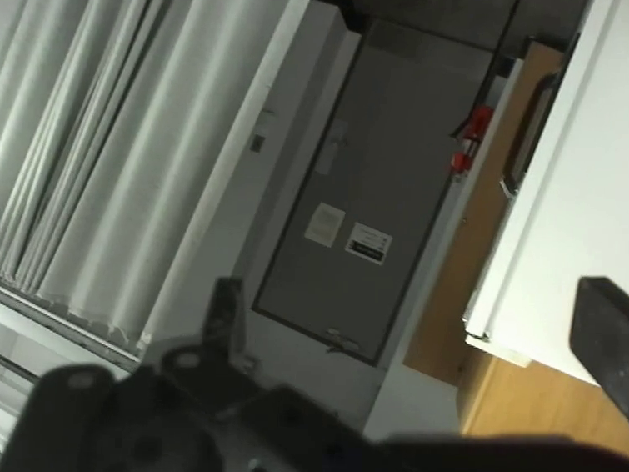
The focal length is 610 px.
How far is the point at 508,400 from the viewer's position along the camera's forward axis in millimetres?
2306

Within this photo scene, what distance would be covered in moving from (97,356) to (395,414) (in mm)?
1831

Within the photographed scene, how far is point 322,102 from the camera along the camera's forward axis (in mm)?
5290

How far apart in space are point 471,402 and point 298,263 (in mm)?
2595

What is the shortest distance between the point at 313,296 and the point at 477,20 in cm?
244.2

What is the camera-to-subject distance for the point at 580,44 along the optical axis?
1580 mm

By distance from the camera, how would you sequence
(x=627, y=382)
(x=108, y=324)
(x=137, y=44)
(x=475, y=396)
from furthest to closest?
(x=137, y=44)
(x=108, y=324)
(x=475, y=396)
(x=627, y=382)

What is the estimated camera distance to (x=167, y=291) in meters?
3.187

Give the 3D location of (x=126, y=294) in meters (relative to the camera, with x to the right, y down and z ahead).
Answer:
(-0.967, 0.301, 3.095)

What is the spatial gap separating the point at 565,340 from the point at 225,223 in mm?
3604

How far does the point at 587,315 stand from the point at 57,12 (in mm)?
4094

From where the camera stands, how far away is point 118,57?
3.520 metres

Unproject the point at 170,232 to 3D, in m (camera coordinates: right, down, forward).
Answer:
(-0.785, -0.021, 3.284)

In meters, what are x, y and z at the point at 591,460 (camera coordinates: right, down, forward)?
(0.042, 0.034, 0.095)

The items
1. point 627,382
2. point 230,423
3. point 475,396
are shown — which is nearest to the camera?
point 230,423

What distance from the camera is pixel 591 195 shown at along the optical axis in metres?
1.492

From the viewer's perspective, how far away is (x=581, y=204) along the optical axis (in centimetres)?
149.6

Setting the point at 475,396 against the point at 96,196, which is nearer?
the point at 475,396

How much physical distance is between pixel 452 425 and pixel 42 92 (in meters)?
3.200

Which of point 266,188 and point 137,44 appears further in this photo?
point 266,188

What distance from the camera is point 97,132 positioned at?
11.066 ft

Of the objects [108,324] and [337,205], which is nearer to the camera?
[108,324]

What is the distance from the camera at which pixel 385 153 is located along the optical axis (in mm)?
4997
